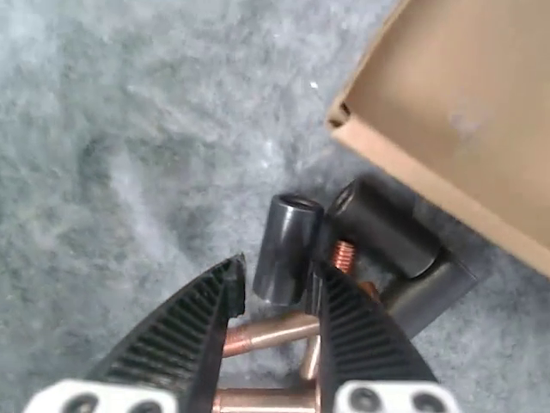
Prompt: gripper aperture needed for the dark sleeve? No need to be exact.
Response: 17 millimetres

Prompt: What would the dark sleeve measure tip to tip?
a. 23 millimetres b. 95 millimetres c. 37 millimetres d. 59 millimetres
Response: c.

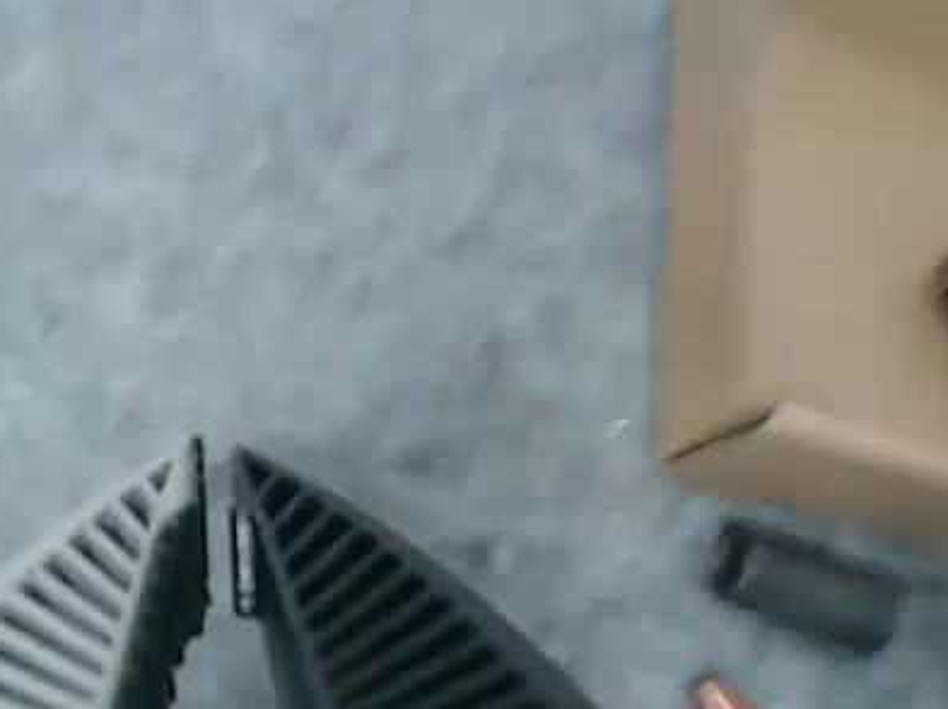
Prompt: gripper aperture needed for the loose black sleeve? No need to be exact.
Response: 19 millimetres

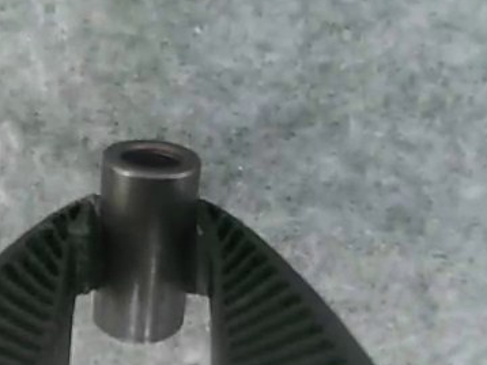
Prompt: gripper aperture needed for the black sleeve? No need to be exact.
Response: 18 millimetres

